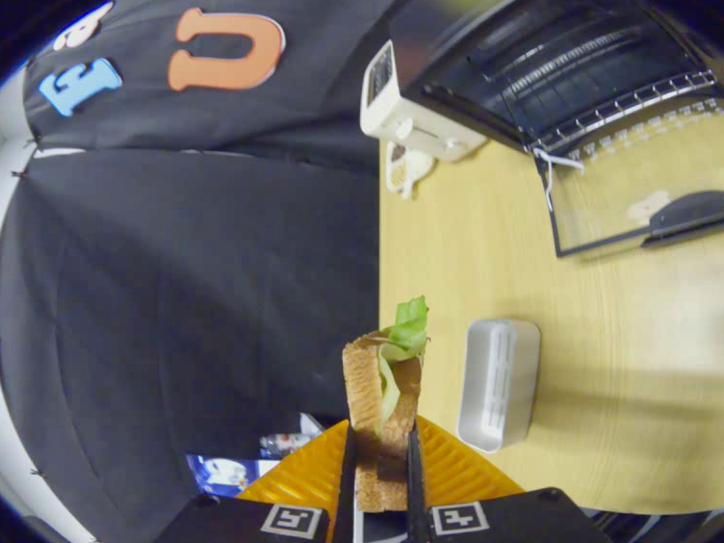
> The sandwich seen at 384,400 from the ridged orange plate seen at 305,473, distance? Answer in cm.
~5 centimeters.
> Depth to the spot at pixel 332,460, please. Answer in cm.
~9 centimeters.
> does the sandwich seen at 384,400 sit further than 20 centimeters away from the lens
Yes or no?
No.
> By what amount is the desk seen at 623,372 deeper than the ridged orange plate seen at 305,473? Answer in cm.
~10 centimeters.
